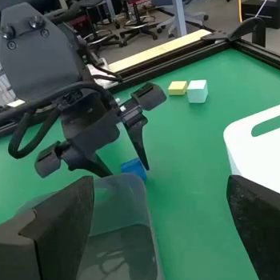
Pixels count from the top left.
Q1. What depth would a depth sensor at the camera report for the surface at 109,102, in cm?
A1. 27.3 centimetres.

Q2. What's the front-to-back distance from the surface at 70,103 to the surface at 179,194, relative to the camera, in cm?
A2. 6.3 centimetres.

Q3. For this image, determine the depth of the surface at 208,145. Report lengths in cm.
A3. 37.8 centimetres.

